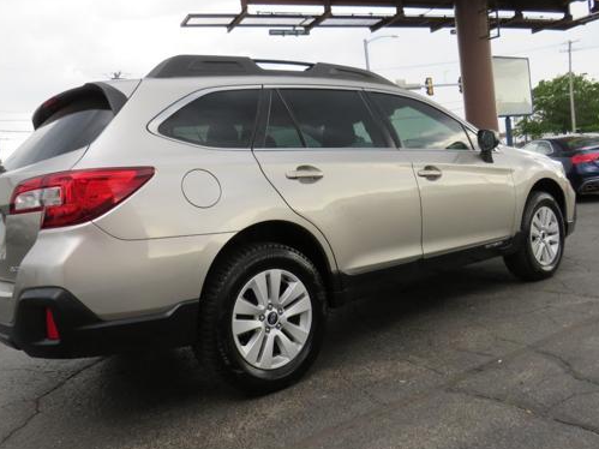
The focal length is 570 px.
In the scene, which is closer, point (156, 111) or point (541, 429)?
point (541, 429)

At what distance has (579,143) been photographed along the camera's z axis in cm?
1093

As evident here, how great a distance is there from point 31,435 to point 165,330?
979 mm

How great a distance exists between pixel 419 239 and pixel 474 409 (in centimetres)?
140

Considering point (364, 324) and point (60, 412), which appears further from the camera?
point (364, 324)

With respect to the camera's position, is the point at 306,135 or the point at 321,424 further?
the point at 306,135

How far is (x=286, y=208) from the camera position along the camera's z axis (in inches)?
122

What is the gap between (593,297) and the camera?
4.42 meters

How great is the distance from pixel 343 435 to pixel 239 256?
100cm

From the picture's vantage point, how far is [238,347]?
2887 mm

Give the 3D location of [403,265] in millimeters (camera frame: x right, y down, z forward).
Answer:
(687, 272, 3735)

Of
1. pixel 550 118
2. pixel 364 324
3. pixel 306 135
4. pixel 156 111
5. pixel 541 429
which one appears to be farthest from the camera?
pixel 550 118

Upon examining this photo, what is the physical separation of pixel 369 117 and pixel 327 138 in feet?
1.61

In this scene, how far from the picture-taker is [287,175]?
10.4 ft

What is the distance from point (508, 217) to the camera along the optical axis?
461 cm

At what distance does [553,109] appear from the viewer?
2585 inches

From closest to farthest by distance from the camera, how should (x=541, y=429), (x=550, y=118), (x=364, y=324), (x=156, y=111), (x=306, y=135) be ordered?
1. (x=541, y=429)
2. (x=156, y=111)
3. (x=306, y=135)
4. (x=364, y=324)
5. (x=550, y=118)

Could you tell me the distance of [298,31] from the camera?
1484 centimetres

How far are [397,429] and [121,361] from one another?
2.18m

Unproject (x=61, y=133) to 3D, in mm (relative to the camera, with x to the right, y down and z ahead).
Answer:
(-1262, -482, 3052)

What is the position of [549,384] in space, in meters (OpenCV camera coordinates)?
(1.28, 0.82, 2.90)

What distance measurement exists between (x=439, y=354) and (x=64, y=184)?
2.34m

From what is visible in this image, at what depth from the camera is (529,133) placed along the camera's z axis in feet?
232
